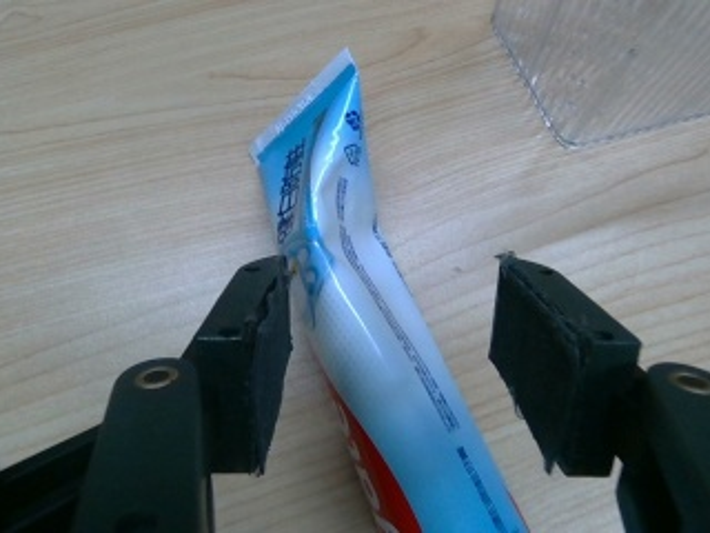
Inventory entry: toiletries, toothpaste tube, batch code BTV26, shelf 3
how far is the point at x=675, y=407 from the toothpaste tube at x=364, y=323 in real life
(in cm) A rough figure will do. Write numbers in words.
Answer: eight centimetres
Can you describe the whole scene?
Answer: A blue, white and red toothpaste tube lies on a light wood-grain surface between two black gripper fingers. Part of a clear plastic object with a ridged texture shows in the upper right corner.
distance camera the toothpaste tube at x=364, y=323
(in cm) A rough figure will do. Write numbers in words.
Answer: thirteen centimetres
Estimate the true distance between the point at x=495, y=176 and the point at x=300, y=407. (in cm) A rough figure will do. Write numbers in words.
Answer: twelve centimetres
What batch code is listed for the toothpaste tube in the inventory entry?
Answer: BTV26
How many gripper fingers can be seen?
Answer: Two
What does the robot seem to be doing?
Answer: Picking up a toothpaste tube
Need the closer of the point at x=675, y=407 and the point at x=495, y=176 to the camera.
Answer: the point at x=675, y=407
